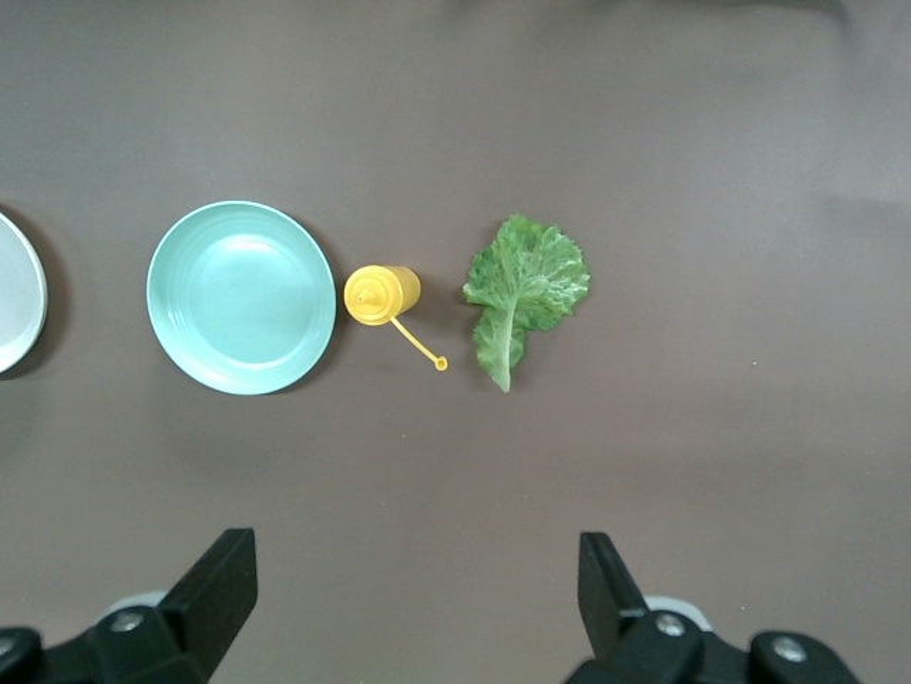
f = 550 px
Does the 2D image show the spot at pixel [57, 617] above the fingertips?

no

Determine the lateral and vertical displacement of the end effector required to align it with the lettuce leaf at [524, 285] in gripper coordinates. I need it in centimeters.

right 8.0 cm / up 7.3 cm

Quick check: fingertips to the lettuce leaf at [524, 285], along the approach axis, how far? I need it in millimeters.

398 mm

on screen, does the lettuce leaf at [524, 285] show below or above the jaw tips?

above

